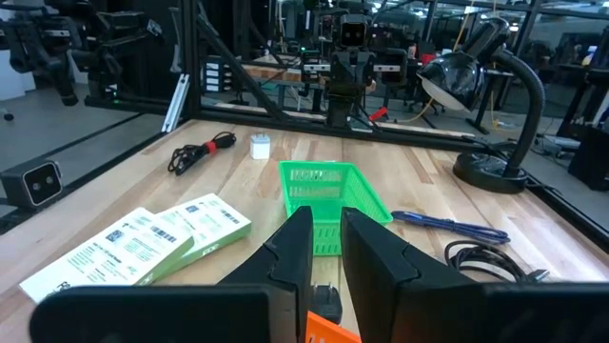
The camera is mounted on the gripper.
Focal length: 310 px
the orange basket at column 318, row 330 gripper-relative location: left by 0.1 cm, down by 11.3 cm, forward by 5.5 cm
distance from fingertips to the green bin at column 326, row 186: 35.0 cm
